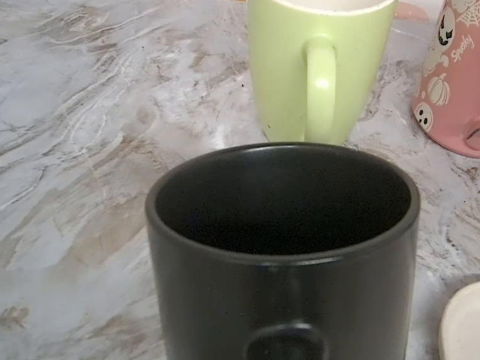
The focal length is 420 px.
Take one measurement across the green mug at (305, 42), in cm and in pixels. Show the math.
Physical size ≈ 7.4 cm
Endpoints: (249, 42), (386, 42)
Apparent size = 386 - 249 = 137 px
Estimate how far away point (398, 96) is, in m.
0.337
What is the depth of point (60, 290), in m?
0.213
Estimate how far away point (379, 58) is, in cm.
23.9
